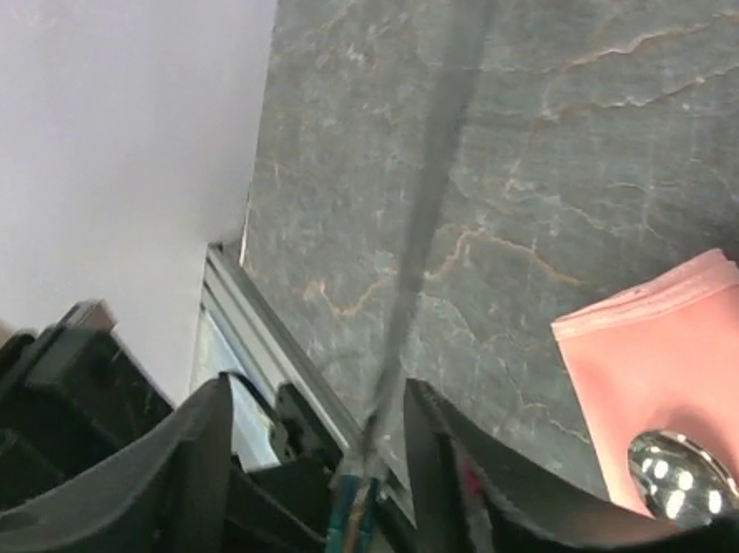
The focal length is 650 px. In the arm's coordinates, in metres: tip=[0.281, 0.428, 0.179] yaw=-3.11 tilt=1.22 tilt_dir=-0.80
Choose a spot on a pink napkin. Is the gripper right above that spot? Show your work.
Pink napkin: pixel (680, 352)
Where the gripper would land: (690, 343)
Offset right in the image: about -0.005 m
Offset up in the image: about -0.004 m
Image right, in the arm's axes = (cos(yaw), sin(yaw)) = (cos(-3.11), sin(-3.11)) = (-1.000, -0.032)
Image up, in the arm's axes = (-sin(yaw), cos(yaw)) = (0.032, -1.000)
Move = offset right * image right + offset up * image up = -0.005 * (-1.000, -0.032) + (-0.004) * (0.032, -1.000) = (0.005, 0.004) m
Goal = tip + move = (0.281, 0.428) + (0.005, 0.004) = (0.286, 0.432) m
Distance to move = sqrt(0.005^2 + 0.004^2) = 0.006 m
Lined up (within 0.02 m)? 0.006 < 0.02, so yes
